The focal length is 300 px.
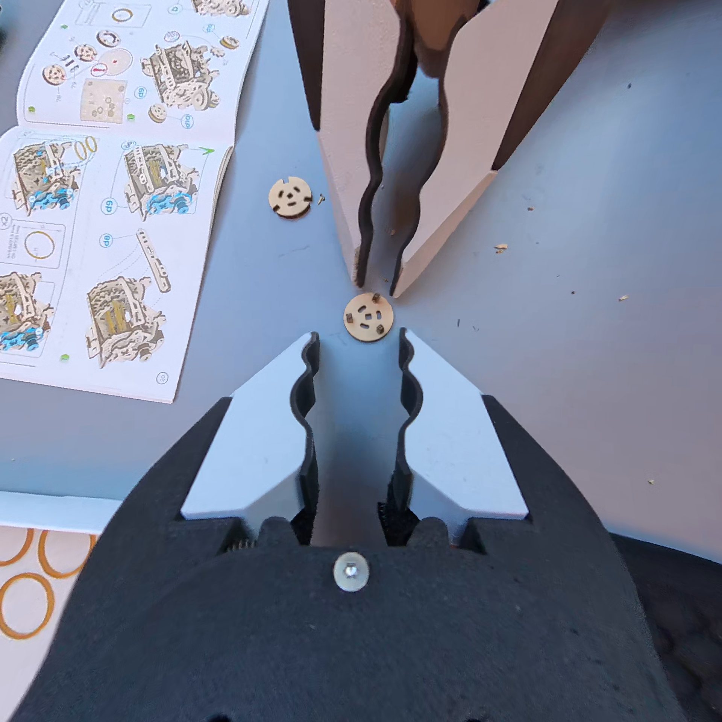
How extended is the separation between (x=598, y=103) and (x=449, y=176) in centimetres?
14.6

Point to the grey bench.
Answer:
(586, 390)

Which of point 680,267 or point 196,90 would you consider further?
point 196,90

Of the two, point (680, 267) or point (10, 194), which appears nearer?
point (680, 267)

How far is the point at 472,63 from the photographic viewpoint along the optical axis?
0.306ft

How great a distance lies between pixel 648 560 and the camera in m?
0.122

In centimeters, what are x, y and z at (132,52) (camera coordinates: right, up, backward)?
(-14.5, 19.6, -19.2)

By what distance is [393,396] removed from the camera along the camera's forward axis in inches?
6.02

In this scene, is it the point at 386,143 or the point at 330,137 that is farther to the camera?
the point at 386,143

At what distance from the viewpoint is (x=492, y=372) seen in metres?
0.152

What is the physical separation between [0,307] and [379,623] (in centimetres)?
25.1

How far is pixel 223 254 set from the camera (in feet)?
0.559

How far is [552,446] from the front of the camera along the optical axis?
0.475ft

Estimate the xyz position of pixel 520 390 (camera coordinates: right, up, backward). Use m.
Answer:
(0.079, -0.015, -0.150)

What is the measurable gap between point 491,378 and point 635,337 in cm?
7.5

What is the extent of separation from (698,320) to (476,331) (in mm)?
109

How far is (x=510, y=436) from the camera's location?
79mm

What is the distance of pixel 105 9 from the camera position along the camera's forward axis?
0.202 meters
